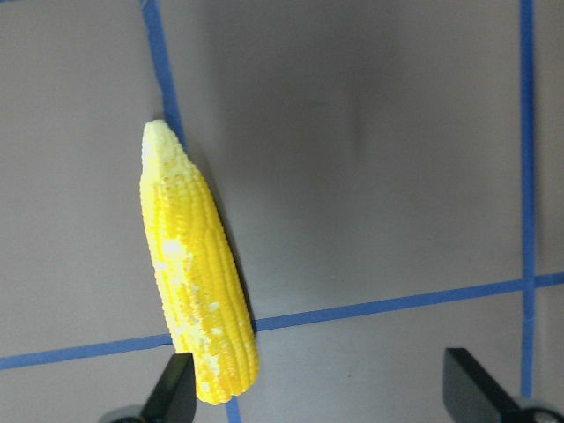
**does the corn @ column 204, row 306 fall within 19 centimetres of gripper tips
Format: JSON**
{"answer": true}

